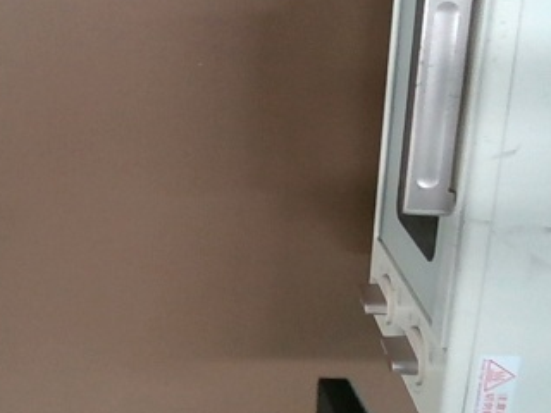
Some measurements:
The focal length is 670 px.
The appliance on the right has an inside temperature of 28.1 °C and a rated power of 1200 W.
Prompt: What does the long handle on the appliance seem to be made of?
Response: The long handle seems to be made of metal.

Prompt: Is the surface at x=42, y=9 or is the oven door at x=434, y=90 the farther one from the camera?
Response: surface at x=42, y=9

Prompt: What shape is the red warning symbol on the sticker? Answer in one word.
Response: Triangle

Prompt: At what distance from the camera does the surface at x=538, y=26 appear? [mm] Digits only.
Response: 335

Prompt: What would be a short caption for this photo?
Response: White countertop oven against brown

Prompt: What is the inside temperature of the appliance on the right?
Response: The inside temperature of the appliance is 28.1 °C.

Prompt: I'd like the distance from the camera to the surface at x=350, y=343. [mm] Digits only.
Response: 639

